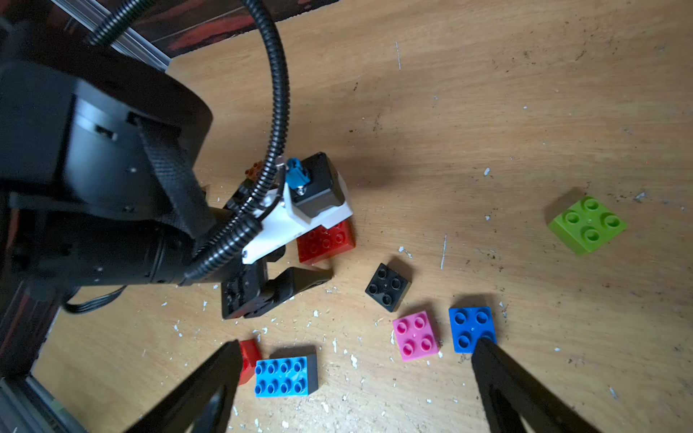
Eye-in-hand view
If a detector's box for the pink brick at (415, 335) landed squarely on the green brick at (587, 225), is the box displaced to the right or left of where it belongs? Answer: right
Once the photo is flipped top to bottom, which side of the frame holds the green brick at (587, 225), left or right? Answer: right
